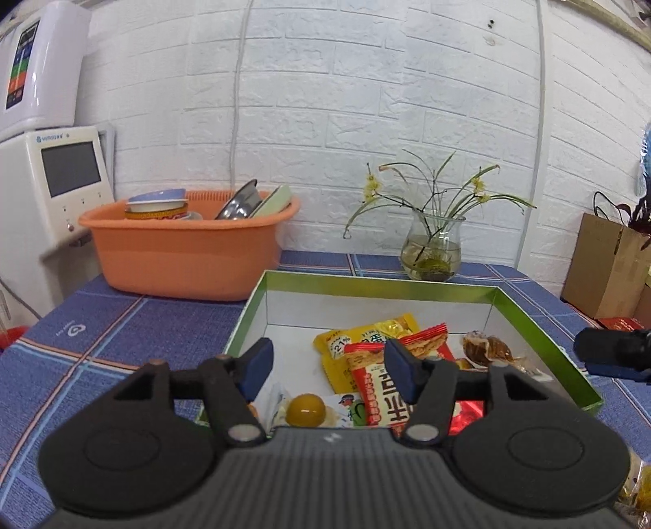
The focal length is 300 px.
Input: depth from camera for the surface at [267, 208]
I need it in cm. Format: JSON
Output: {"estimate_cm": 35.7}
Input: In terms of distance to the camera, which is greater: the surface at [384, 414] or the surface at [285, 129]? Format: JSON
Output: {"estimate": "surface at [285, 129]"}
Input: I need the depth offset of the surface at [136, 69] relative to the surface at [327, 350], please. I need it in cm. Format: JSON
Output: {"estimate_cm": 15.2}
